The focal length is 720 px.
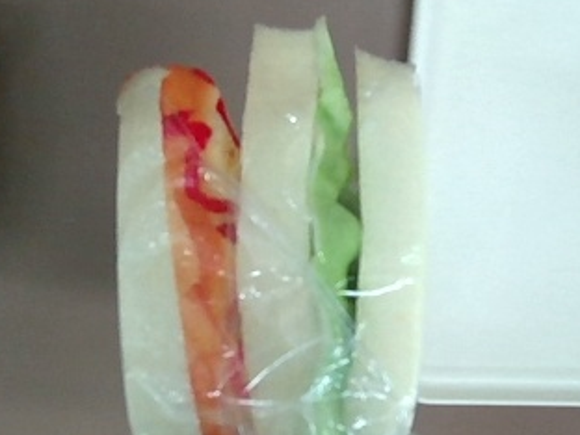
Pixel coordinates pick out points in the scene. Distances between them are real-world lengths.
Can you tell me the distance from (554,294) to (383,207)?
29.6 cm

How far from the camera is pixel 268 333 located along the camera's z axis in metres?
0.109

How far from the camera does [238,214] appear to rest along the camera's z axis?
11.8 cm

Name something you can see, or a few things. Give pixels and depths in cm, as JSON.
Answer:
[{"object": "sandwich", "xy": [272, 365], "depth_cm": 10.8}]

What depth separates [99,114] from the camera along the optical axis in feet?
1.170

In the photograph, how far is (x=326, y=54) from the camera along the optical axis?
0.139 metres

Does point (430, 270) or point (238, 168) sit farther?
point (430, 270)

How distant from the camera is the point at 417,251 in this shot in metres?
0.124

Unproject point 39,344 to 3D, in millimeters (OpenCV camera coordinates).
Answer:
(-137, 71, 416)

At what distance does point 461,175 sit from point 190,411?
0.907ft

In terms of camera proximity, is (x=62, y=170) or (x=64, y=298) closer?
(x=62, y=170)

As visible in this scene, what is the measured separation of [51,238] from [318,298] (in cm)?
30.0

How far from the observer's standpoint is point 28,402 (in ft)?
1.422

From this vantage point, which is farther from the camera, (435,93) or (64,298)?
(64,298)

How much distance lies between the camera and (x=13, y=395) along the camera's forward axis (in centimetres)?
43.2

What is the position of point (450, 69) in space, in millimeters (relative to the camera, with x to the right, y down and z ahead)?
(76, -70, 336)

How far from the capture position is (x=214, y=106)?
0.422ft

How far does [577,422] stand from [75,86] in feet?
1.137
